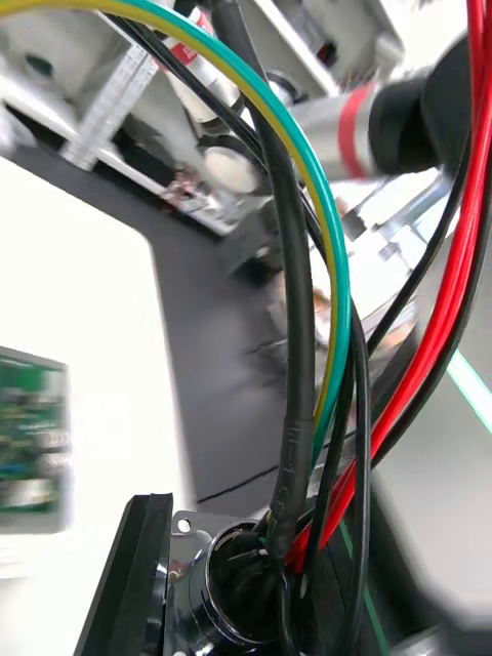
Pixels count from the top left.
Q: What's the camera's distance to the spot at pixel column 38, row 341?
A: It's 0.589m away.
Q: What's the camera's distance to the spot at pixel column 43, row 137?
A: It's 2.205m away.
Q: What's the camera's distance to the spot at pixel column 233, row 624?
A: It's 0.079m away.
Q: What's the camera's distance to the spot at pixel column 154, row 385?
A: It's 0.720m away.
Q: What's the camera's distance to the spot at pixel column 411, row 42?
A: It's 2.708m away.
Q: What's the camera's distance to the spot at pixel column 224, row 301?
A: It's 2.949m away.
